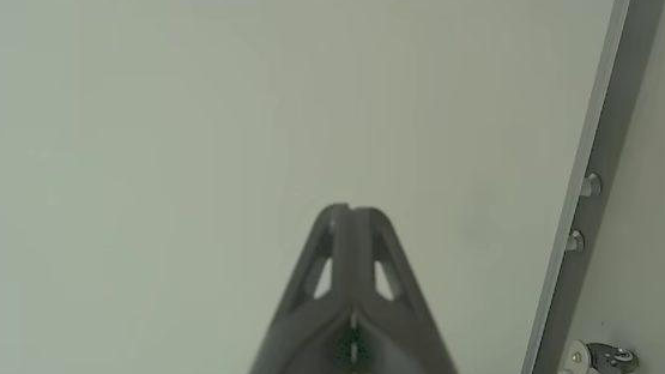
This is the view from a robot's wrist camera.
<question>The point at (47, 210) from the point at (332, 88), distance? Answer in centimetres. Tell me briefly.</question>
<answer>Around 39 cm, point to point.</answer>
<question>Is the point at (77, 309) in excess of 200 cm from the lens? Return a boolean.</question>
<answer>False</answer>
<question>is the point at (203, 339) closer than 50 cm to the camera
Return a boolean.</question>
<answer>False</answer>
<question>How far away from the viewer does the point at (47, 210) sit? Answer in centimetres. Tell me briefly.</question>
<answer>Estimated at 73 cm.</answer>
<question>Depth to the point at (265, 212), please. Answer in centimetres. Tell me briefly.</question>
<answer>About 77 cm.</answer>
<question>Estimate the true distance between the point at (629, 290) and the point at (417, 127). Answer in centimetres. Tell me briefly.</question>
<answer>My estimate is 36 cm.</answer>
